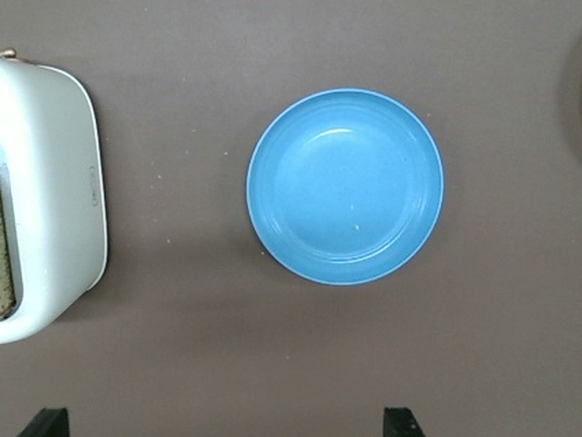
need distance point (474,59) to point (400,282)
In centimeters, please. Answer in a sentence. My estimate is 24.3 cm.
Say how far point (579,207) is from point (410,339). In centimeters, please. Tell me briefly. Best guess: 23.0 cm.
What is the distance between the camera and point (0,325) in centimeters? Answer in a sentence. It's roughly 39.4 cm from the lens.
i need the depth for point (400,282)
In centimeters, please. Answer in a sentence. Point (400,282) sits about 58.3 cm away.
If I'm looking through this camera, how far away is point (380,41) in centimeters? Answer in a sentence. It's about 53.6 cm away.
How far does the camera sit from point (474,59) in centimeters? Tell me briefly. Around 54.6 cm.
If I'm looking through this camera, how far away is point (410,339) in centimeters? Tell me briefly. About 59.6 cm.
